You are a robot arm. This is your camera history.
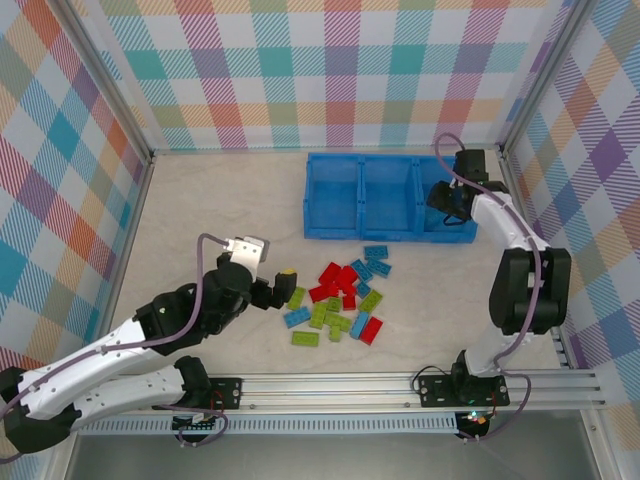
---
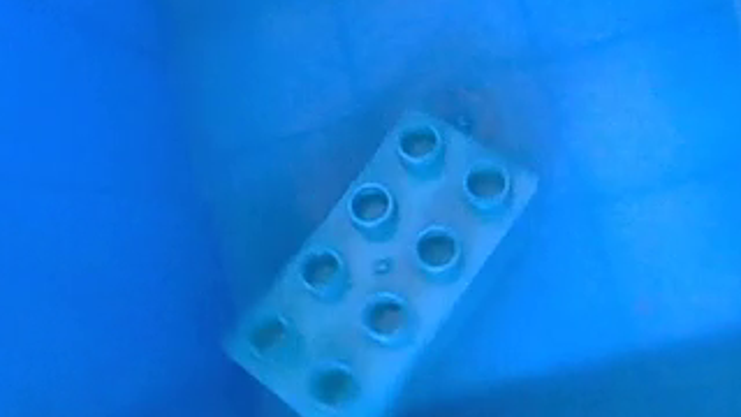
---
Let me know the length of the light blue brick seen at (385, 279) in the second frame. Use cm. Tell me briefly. About 6.7 centimetres, I think.
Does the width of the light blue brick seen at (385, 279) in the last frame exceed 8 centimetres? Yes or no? No
